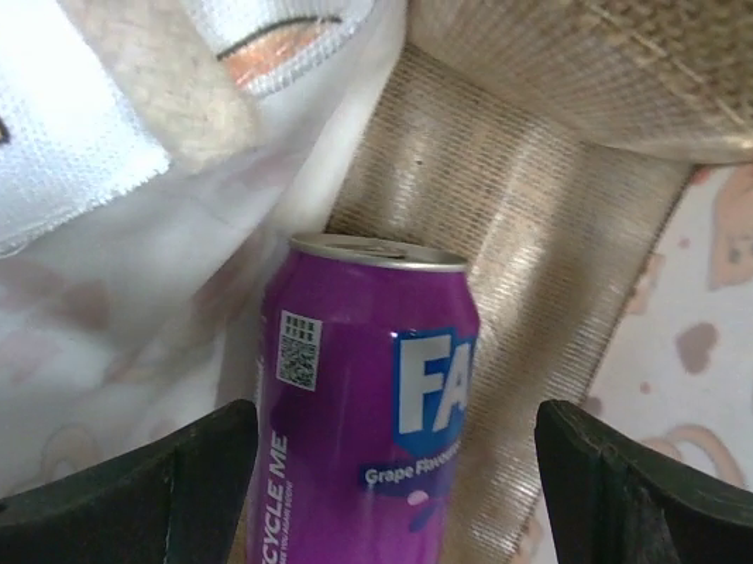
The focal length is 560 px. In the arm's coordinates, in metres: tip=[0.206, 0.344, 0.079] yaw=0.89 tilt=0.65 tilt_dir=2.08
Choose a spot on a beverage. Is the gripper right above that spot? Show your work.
Beverage: pixel (365, 488)
Spot straight below the gripper: (398, 406)
Error right in the picture ≈ -0.012 m
Error up in the picture ≈ -0.015 m
Picture right, in the arm's axes = (cos(yaw), sin(yaw)) = (cos(0.89), sin(0.89)) = (0.629, 0.777)
Picture up, in the arm's axes = (-sin(yaw), cos(yaw)) = (-0.777, 0.629)
Move = error right * picture right + error up * picture up = -0.012 * (0.629, 0.777) + (-0.015) * (-0.777, 0.629) = (0.004, -0.019) m
Target = tip + move = (0.206, 0.344) + (0.004, -0.019) = (0.210, 0.325) m
Distance to move = sqrt(0.004^2 + (-0.019)^2) = 0.019 m
Lined up (within 0.02 m)? 0.019 < 0.02, so yes
